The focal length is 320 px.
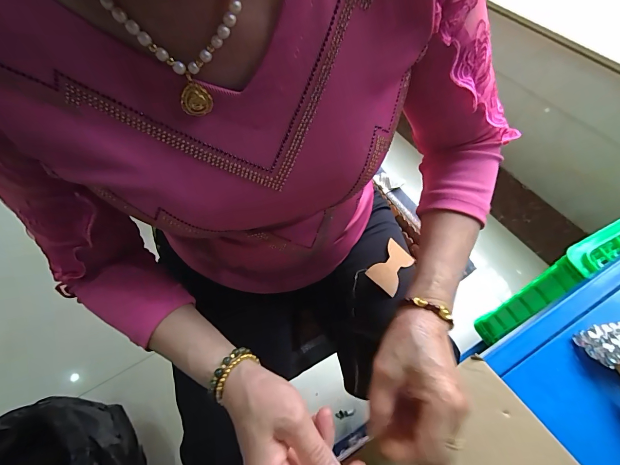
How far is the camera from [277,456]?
226mm

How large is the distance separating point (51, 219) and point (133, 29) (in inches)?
6.58

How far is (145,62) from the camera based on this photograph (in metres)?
0.181

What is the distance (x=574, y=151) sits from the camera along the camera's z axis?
1.094m

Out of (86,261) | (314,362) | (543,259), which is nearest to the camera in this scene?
(86,261)

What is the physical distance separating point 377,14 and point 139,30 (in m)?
0.138

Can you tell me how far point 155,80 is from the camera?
187 mm

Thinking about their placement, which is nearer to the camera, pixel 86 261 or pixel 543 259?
pixel 86 261

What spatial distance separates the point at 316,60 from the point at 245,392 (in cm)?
23.6

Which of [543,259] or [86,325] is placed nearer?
[543,259]

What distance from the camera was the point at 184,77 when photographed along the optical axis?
18.8cm

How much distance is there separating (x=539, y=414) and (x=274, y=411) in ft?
0.807

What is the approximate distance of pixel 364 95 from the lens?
0.741ft

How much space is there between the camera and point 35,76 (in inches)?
7.13

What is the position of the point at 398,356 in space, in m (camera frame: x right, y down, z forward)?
(0.070, 0.098, 0.255)

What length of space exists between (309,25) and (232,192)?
4.62 inches

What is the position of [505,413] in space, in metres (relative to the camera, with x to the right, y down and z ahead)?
(0.177, 0.164, 0.294)

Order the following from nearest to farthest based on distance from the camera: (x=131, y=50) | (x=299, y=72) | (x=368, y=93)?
(x=131, y=50) → (x=299, y=72) → (x=368, y=93)

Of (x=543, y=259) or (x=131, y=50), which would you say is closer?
(x=131, y=50)

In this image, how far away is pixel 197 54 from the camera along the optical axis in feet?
0.597

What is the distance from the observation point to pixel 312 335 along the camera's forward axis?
517 mm

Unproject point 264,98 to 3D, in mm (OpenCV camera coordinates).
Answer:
(-29, -85, 207)

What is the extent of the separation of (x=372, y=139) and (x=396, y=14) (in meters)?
0.078
